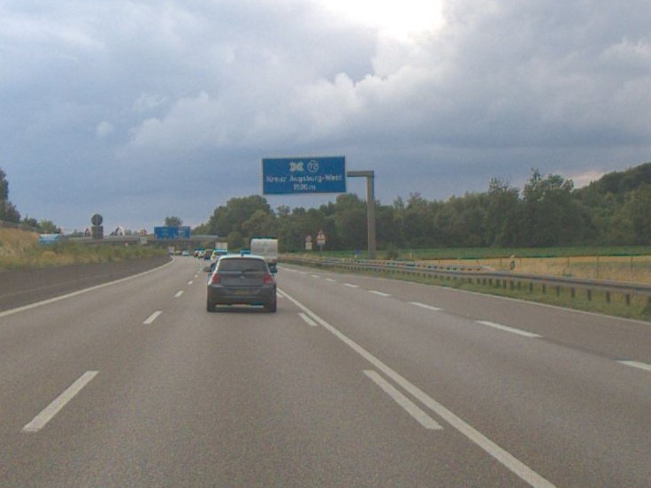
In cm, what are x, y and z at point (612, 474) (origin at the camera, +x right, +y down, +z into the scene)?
(200, 153, 1010)

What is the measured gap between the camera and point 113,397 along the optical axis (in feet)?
48.9

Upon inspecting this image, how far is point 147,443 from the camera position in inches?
444

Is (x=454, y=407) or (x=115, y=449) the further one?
(x=454, y=407)

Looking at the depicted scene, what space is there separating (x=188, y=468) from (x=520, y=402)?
555 centimetres

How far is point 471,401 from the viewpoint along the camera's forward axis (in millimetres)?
14767

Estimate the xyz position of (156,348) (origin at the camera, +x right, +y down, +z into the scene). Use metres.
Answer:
(-2.65, 1.56, 22.19)

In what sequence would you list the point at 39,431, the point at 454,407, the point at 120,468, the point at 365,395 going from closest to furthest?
1. the point at 120,468
2. the point at 39,431
3. the point at 454,407
4. the point at 365,395

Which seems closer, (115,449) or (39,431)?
(115,449)

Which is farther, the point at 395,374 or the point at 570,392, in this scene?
the point at 395,374

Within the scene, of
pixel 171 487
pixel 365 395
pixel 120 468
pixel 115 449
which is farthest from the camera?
pixel 365 395

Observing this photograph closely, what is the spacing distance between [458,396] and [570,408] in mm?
1462

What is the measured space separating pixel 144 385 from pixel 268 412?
121 inches

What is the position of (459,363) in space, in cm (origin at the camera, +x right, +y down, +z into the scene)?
(183, 156, 1963)

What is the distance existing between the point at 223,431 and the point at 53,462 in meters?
2.16

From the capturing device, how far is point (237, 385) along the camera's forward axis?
16.3 metres

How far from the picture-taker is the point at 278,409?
13.9 m

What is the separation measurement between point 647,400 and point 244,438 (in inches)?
204

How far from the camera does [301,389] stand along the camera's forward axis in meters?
15.8

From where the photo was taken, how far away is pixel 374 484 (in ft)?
31.0

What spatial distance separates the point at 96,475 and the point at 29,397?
207 inches

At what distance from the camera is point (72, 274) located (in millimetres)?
55837

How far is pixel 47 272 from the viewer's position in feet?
157
